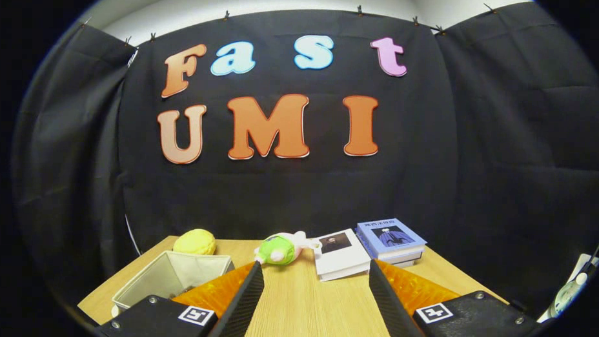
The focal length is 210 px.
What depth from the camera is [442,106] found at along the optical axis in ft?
2.75

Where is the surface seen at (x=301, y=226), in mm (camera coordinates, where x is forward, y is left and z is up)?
(913, -4, -299)

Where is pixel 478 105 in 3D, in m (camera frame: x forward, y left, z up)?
(0.696, -0.843, 0.363)

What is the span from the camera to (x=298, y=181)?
898 millimetres

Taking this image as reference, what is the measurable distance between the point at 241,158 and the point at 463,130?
1069 millimetres

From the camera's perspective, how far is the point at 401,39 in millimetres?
840

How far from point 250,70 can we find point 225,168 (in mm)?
529

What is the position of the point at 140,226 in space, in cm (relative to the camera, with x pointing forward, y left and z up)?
(87.6, 88.7, -35.0)

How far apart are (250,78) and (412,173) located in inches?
35.55

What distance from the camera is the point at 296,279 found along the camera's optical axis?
53.0 centimetres

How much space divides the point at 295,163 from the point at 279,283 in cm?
54.8

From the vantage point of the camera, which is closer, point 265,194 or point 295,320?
point 295,320

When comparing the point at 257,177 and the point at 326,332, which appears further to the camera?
the point at 257,177

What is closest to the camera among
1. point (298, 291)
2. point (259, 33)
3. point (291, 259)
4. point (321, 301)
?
point (321, 301)

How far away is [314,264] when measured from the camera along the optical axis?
61.4 centimetres

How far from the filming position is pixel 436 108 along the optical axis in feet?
2.76

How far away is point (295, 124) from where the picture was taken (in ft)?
2.87

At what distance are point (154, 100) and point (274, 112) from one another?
26.80 inches

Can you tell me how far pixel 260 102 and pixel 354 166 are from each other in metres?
0.52

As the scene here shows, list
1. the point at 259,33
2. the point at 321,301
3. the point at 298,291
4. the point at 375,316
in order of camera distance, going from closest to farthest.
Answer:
the point at 375,316 < the point at 321,301 < the point at 298,291 < the point at 259,33

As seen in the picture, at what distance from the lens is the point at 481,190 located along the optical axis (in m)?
0.71

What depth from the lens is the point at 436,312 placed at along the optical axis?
5.5cm

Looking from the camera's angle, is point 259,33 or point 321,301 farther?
point 259,33
